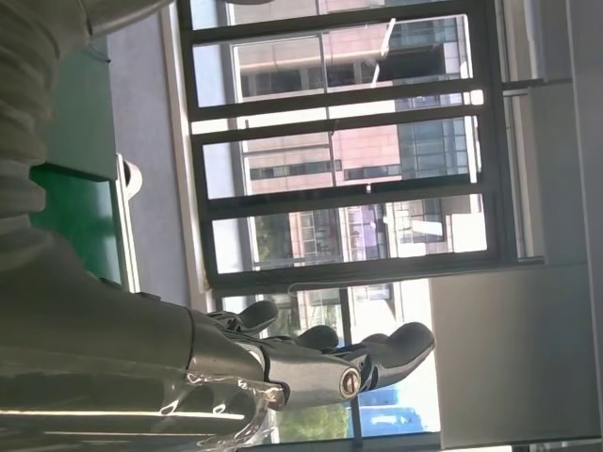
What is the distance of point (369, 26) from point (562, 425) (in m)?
2.182

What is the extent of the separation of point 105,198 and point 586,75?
6.661ft

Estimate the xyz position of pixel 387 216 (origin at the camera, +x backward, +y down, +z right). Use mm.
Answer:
(-2079, -51, 448)

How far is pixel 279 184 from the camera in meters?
2.171

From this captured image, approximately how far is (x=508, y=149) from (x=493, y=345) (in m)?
0.962

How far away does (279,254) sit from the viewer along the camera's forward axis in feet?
7.137

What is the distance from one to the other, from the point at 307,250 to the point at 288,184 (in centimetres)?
36.3

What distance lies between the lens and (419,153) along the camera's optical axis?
2.046 meters

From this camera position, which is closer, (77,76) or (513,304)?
(77,76)

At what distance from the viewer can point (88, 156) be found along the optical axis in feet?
1.682

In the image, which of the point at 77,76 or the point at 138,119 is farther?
the point at 138,119

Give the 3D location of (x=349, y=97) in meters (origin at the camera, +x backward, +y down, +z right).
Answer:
(-2.098, -0.666, 0.249)

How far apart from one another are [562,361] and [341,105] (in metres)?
1.656

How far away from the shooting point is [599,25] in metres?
1.726

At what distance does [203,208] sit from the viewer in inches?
86.91

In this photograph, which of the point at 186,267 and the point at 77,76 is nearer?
the point at 77,76

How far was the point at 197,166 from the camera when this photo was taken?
218.7cm

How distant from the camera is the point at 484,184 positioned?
1984mm

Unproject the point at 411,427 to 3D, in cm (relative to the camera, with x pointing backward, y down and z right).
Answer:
(-206.1, 104.8, 57.3)

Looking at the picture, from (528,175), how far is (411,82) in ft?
2.434

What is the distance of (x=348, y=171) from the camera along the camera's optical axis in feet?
6.934
